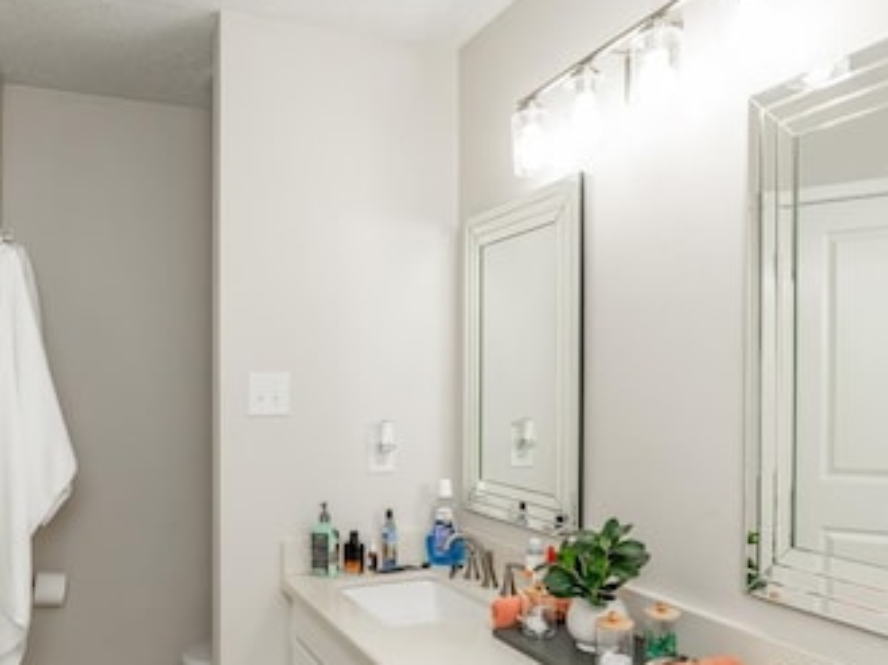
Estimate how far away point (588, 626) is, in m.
1.617
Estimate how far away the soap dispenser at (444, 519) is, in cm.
243.6
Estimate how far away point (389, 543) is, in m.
2.395
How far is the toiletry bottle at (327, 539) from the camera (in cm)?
234.4
